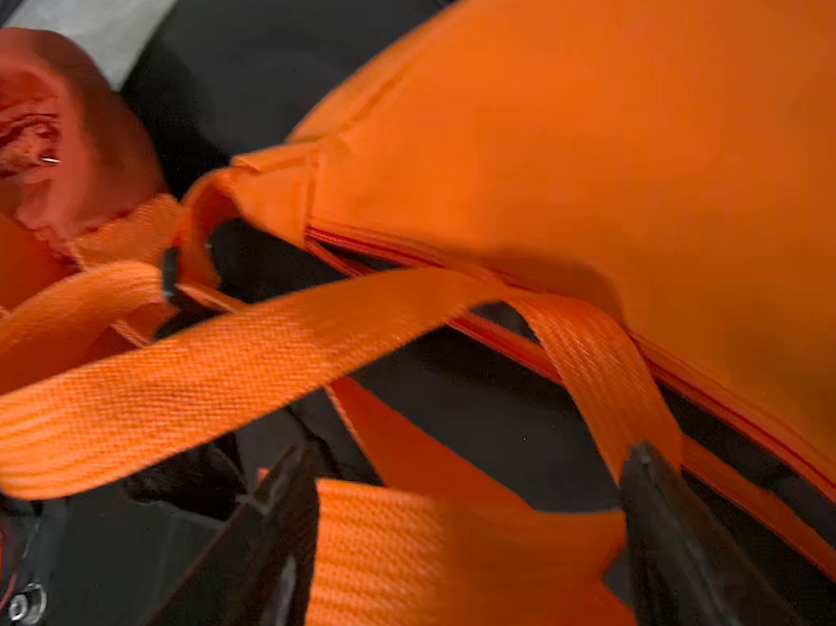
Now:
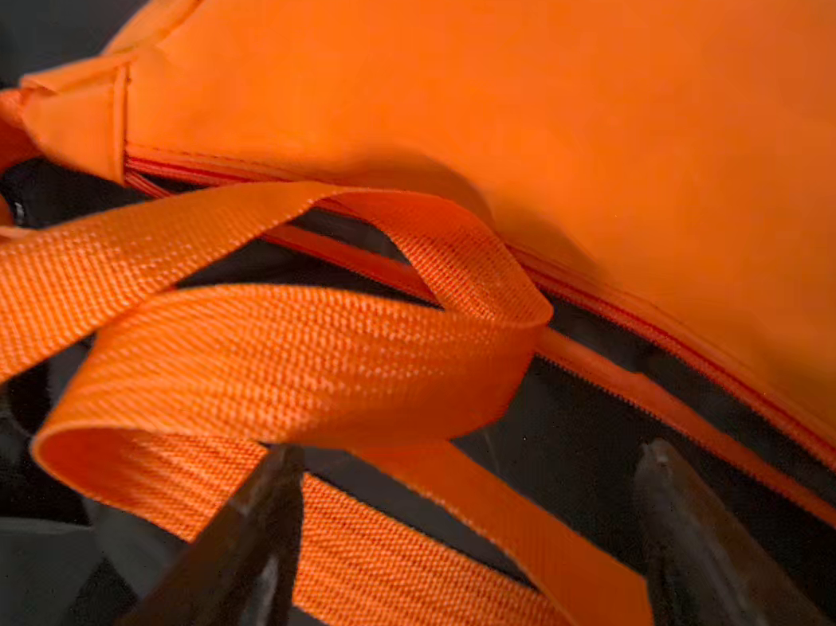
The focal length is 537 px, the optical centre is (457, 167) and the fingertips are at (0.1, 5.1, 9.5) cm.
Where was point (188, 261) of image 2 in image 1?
[362, 351]
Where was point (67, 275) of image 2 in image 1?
[271, 349]
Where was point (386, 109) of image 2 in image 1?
[534, 207]
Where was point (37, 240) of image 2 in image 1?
[248, 314]
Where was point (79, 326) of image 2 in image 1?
[279, 397]
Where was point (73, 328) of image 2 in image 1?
[275, 398]
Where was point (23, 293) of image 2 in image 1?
[239, 360]
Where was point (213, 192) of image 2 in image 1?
[381, 279]
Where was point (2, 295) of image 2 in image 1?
[224, 360]
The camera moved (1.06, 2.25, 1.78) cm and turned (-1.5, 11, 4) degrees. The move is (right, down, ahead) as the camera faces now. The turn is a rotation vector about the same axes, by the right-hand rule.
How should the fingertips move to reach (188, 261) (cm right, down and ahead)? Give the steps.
Match in image 1: (362, 351)
Lens distortion: small, but non-square pixels can throw off triangulation
Estimated depth ≈ 11.5 cm
Right of the camera = (x - centre x) * depth / focal length = (188 - 457) * 11.5 / 537 = -5.8 cm
Down from the camera = (y - centre y) * depth / focal length = (261 - 167) * 11.5 / 537 = 2.0 cm
From the fingertips = (right, down, depth) - fingertips = (-5.8, 2.0, 11.5) - (0.1, 5.1, 9.5) = (-5.9, -3.1, 2.0) cm
Between the fingers? no
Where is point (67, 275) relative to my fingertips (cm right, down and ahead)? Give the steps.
Match in image 1: (271, 349)
Lens distortion: small
Corrected for the turn = (271, 349) rotated by (1.5, -11, -4) degrees = (163, 366)
Disparity in x = 163 - 67 = 96 px
Pixels from centre = 163 - 457 = -294 px
Depth = (focal length * move right - pixels from centre * move ahead) / disparity = (537 * 1.06 - (-294) * 1.78) / 96 = (569.22 - (-523.32)) / 96 = 1092.54 / 96 = 11.4 cm
Right of the camera = (x - centre x) * depth / focal length = (67 - 457) * 11.4 / 537 = -8.3 cm
Down from the camera = (y - centre y) * depth / focal length = (275 - 167) * 11.4 / 537 = 2.3 cm
From the fingertips = (right, down, depth) - fingertips = (-8.3, 2.3, 11.4) - (0.1, 5.1, 9.5) = (-8.4, -2.8, 1.9) cm
Between the fingers? no
